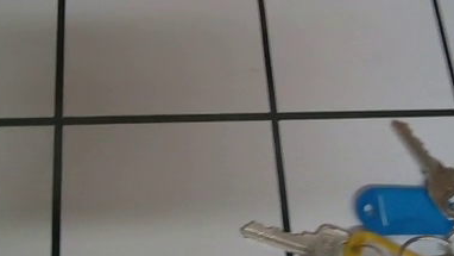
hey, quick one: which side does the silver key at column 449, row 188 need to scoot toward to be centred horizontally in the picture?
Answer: left
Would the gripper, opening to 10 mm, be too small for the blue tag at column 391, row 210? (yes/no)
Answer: Yes
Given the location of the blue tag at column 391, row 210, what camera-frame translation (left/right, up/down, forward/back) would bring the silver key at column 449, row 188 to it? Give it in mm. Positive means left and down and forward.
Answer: (32, 9, -8)
